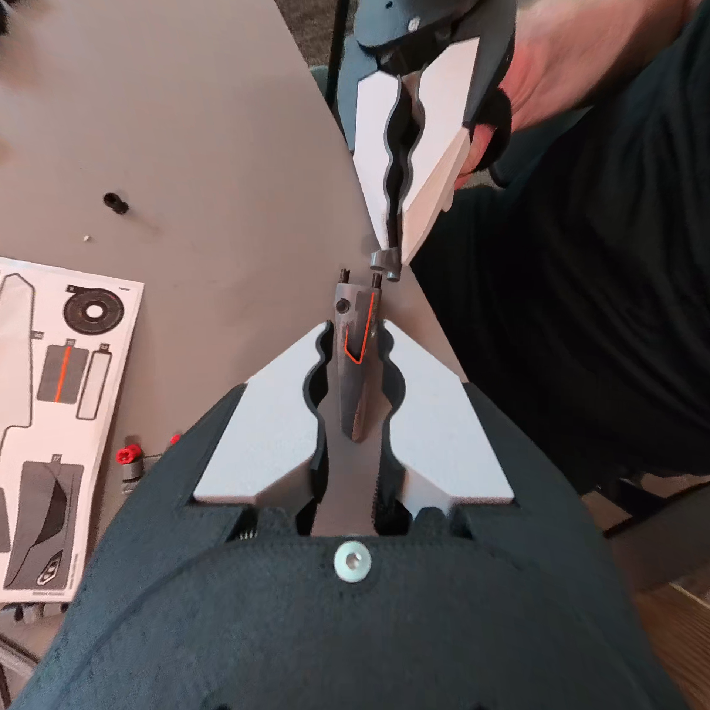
Estimate depth: the small grey lego connector at <384, 263>. 5.9 inches
I'd like the distance from the camera to the grey counter at <199, 127>. 6.2 inches
Kindly provide the distance between the grey counter at <199, 127> and the small grey lego connector at <384, 263>. 4.8 inches
From where the camera sits, does the point at <445, 291> lie nearer than the point at <168, 56>? (yes/no) no
